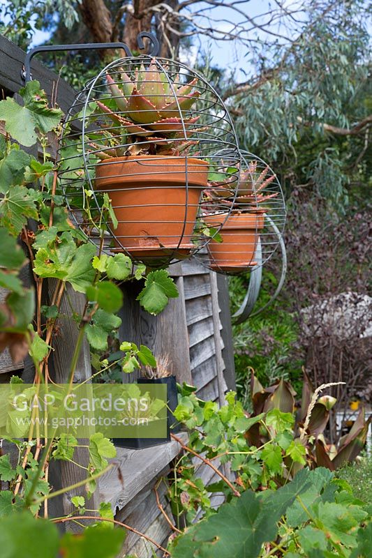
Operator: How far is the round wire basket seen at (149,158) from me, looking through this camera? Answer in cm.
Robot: I'd say 160.1 centimeters.
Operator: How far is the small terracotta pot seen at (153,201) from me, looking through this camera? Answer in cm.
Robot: I'd say 163.5 centimeters.
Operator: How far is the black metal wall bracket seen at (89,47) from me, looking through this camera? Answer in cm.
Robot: I'd say 169.6 centimeters.
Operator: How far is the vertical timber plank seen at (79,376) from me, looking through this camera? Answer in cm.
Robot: I'd say 174.1 centimeters.
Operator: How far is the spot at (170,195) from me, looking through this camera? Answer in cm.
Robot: I'd say 163.9 centimeters.
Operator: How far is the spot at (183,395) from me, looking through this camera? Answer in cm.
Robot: I'd say 223.3 centimeters.
